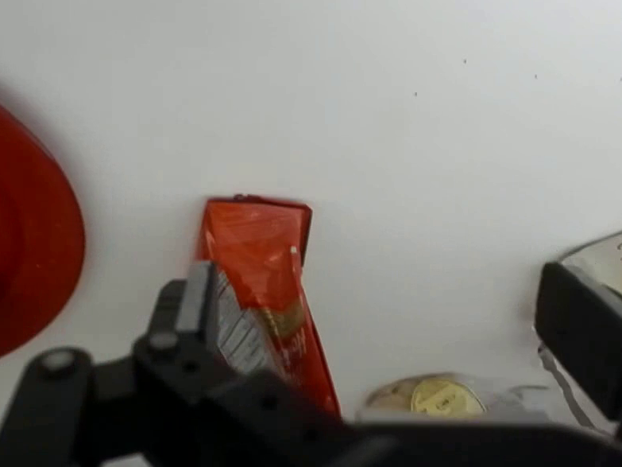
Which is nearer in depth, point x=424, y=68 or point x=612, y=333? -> Pretty sure it's point x=612, y=333.
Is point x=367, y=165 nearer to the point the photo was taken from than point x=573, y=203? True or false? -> True.
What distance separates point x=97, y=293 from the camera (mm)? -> Approximately 386 mm.
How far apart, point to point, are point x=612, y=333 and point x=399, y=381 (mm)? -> My estimate is 444 mm.
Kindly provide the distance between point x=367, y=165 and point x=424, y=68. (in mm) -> Roughly 68 mm.
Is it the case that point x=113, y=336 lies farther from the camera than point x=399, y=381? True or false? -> False.
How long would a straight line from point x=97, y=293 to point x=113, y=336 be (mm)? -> They're about 46 mm apart.
